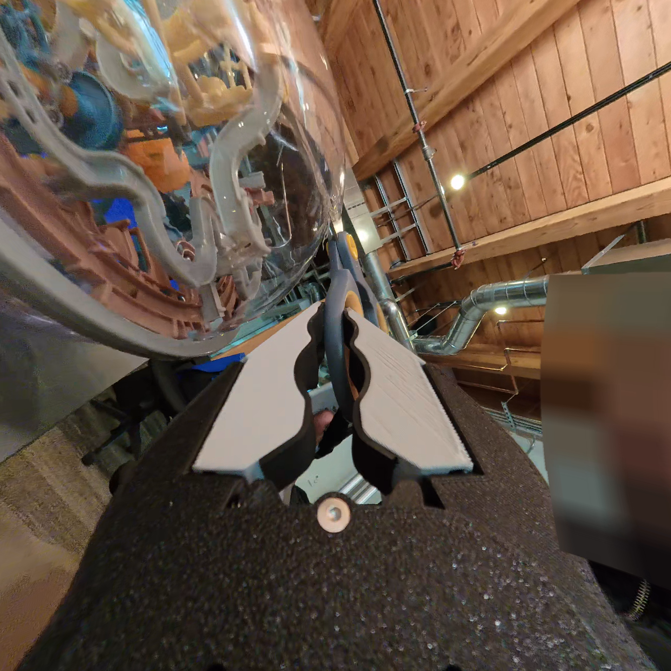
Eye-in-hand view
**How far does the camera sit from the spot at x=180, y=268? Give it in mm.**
Approx. 89 millimetres.

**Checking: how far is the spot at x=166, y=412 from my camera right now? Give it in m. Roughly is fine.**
Approx. 1.86 metres.

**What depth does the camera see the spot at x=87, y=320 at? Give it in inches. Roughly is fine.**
Approx. 3 inches.

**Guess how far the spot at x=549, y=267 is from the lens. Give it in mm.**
Approx. 2461 millimetres.

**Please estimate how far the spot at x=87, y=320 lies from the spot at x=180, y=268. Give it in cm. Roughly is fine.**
Approx. 3 centimetres.

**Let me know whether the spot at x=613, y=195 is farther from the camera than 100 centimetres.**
Yes.

